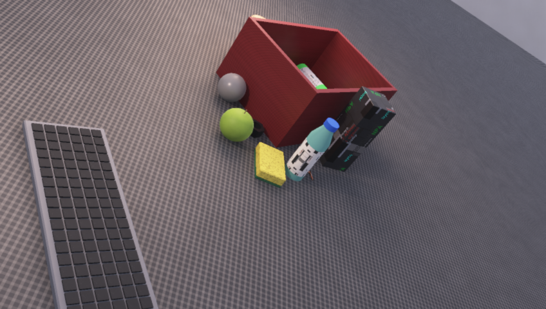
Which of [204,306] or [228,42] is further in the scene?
[228,42]

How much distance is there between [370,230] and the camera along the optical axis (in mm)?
1131

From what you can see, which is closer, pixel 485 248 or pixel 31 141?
pixel 31 141

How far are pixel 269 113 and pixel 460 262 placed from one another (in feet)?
1.952

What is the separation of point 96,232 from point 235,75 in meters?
0.555

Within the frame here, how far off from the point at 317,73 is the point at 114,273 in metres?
0.978

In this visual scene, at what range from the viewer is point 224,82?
115.2 centimetres

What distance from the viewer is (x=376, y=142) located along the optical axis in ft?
4.844

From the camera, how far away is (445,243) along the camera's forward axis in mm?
1269

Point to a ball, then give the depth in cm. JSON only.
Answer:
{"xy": [232, 87], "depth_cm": 114.8}

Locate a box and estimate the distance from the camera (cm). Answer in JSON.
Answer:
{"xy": [357, 128], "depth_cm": 114.9}

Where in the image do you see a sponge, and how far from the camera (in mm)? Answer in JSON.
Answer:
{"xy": [269, 165], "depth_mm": 1052}

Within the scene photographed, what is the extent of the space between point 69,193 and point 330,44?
942 mm

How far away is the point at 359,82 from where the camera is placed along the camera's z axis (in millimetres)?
1421

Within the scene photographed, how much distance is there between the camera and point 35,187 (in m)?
0.724

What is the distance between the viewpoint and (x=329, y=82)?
4.871ft

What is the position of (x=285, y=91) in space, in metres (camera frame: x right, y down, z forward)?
(0.028, -0.141, 1.127)

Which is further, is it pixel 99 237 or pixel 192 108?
pixel 192 108

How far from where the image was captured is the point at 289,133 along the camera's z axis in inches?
45.19

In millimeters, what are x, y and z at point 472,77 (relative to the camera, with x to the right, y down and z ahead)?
(1064, -411, 2699)

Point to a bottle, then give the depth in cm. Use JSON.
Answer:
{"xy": [310, 150], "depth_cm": 106.0}
